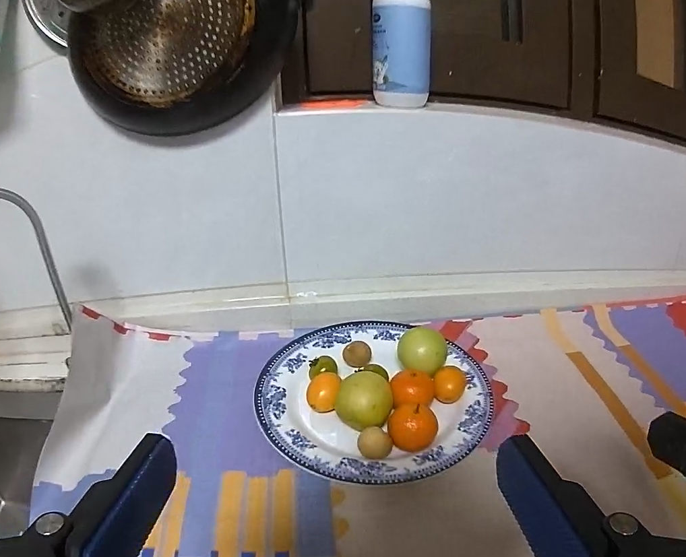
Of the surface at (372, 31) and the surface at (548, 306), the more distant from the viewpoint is the surface at (548, 306).
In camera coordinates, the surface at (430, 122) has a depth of 392 mm.
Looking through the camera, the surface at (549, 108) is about 454 mm away.
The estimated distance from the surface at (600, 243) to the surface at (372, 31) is 380 mm.
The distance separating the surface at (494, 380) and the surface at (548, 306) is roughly 161 mm.
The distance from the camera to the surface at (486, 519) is 248 mm.
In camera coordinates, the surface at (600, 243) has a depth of 470 mm.
